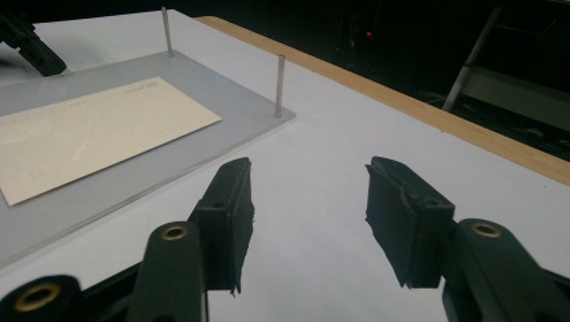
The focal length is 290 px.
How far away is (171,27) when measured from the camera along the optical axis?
1.759ft

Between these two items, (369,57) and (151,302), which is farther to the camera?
(369,57)

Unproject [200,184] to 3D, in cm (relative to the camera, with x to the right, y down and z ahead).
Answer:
(-6.8, 1.9, 23.8)

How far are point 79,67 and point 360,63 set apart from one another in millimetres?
1909

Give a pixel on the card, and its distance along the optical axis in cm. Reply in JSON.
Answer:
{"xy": [94, 137], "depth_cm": 26.8}

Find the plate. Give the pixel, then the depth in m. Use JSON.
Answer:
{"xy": [222, 144], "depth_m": 0.283}

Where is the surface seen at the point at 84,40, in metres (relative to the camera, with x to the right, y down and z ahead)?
(-0.306, -0.184, 0.443)

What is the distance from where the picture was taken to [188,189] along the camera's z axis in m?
0.232

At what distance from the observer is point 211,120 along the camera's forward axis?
1.024 ft

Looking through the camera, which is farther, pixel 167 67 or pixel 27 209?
pixel 167 67

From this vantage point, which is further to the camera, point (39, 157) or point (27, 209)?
point (39, 157)

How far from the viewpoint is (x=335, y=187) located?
0.254 meters

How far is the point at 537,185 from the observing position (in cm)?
28.4

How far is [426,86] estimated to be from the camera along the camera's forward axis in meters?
1.899

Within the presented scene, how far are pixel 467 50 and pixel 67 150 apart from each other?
2.007 metres

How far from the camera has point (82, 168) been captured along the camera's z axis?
0.237m

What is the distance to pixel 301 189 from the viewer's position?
24.6 cm

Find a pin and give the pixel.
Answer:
(280, 85)

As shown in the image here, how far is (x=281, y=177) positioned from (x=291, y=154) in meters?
0.034

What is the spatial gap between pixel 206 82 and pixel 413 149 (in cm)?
26.4
